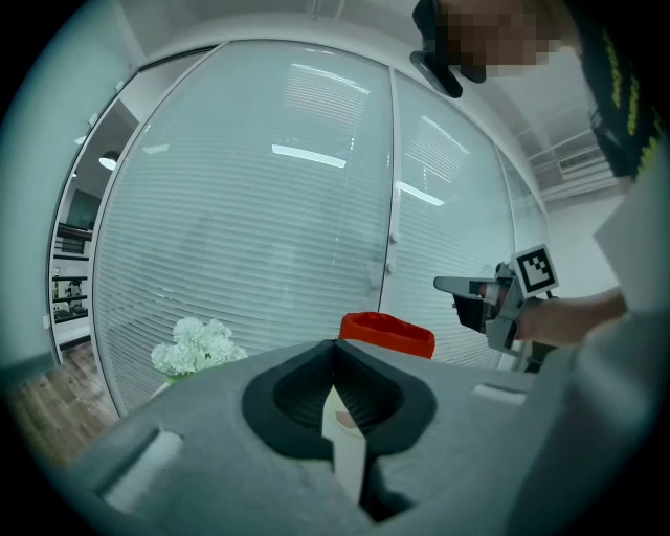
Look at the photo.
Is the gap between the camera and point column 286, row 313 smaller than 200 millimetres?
No
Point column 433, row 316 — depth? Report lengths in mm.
Approx. 523 millimetres
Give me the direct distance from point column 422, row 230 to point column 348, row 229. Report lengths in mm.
Approx. 283 millimetres
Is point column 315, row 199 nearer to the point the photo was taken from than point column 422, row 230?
Yes
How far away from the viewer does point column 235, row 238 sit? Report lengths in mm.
Approx. 380 millimetres
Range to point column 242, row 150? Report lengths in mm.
Approx. 383 millimetres
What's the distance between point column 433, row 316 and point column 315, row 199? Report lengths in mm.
Approx. 584 millimetres
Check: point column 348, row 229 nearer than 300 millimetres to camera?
No
